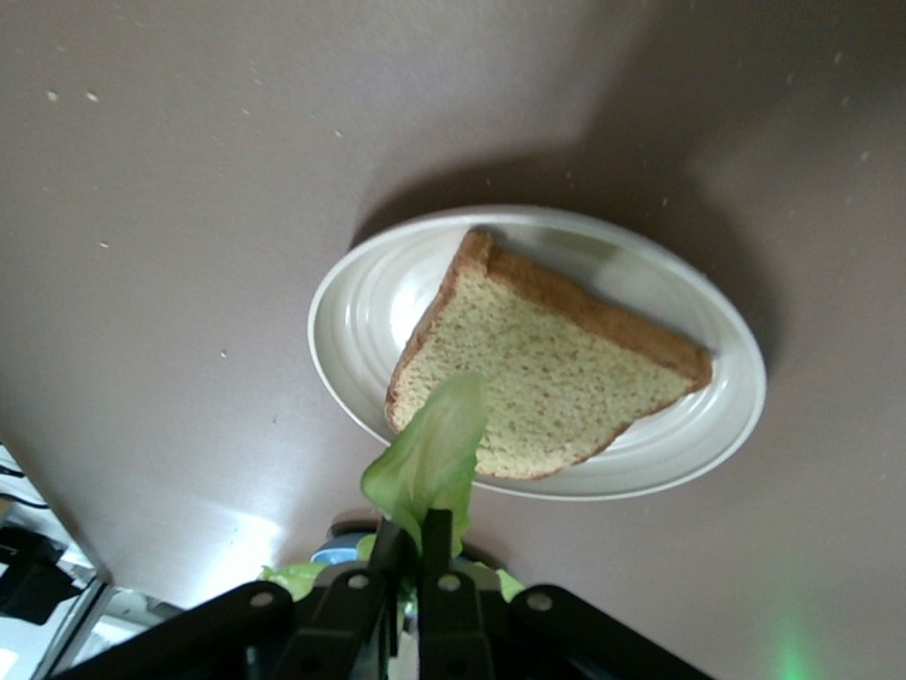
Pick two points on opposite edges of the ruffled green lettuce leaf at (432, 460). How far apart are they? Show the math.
Physical size ≈ 2.7 cm
Edges: (385, 451), (474, 469)
Size in the image = √((474 − 385)² + (469 − 451)²) = 91 px
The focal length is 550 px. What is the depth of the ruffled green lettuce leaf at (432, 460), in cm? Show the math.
Depth = focal length × physical size / size in the image = 550 × 2.7 / 91 = 16.3 cm
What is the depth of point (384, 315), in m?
0.255
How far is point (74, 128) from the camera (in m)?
0.225
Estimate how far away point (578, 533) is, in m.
0.409
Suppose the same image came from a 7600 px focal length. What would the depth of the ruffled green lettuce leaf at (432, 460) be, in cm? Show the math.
Depth = focal length × physical size / size in the image = 7600 × 2.7 / 91 = 225.5 cm
